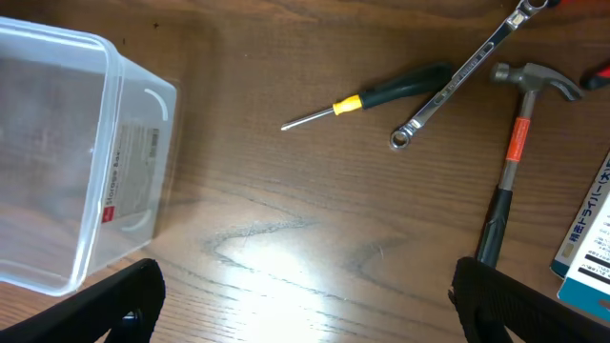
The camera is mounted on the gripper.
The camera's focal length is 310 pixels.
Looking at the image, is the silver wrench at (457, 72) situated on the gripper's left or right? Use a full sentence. To reach the silver wrench at (457, 72), the hand has to go right.
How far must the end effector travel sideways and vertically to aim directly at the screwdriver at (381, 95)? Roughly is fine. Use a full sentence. Relative to where the gripper currently aims, the screwdriver at (381, 95) lies 6 centimeters right and 2 centimeters up.
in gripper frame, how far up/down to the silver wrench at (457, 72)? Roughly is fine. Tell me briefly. Move 4 centimeters up.
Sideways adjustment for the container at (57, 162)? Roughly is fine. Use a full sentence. For the fingers to line up with the container at (57, 162), the hand should shift 26 centimeters left.
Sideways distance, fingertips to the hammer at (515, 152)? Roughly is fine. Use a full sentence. The arm's lateral step to align the jaws with the hammer at (515, 152) is 17 centimeters right.
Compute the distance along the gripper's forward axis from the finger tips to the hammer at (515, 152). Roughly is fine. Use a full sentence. The approach depth from the fingertips to the hammer at (515, 152) is about 16 centimeters.
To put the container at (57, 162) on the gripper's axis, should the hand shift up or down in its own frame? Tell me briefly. Go down.
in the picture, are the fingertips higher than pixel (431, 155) No.
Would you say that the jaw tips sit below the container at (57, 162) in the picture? Yes.
